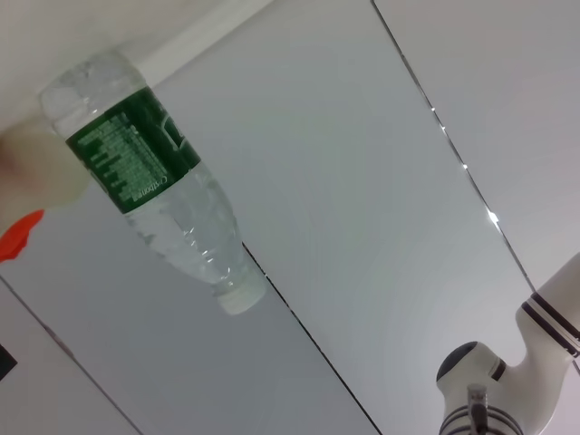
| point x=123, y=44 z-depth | 33.3 centimeters |
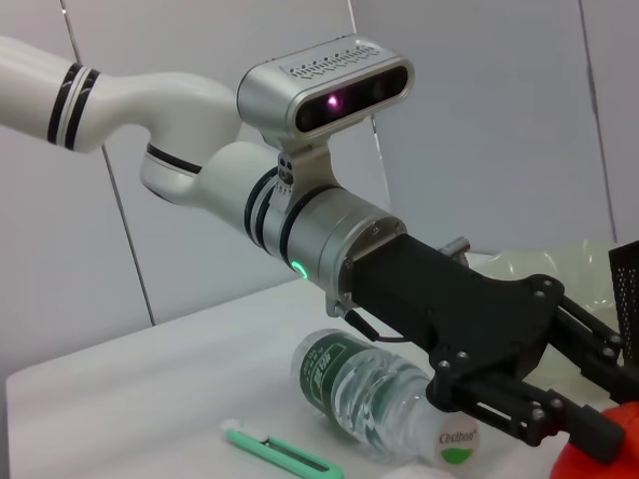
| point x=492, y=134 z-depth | 80.0 centimeters |
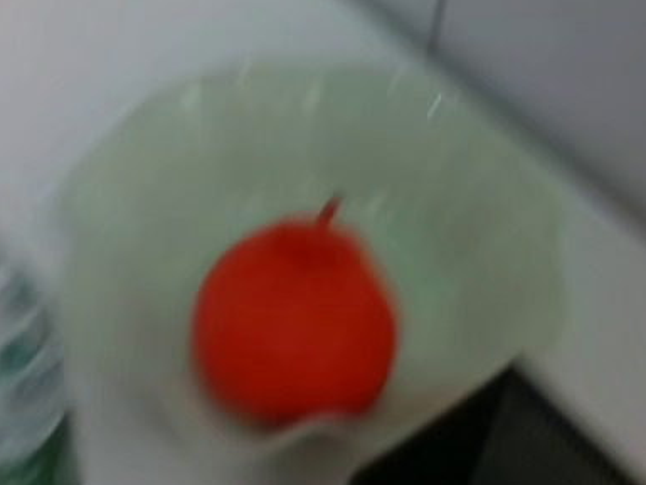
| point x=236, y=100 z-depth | 48.8 centimeters |
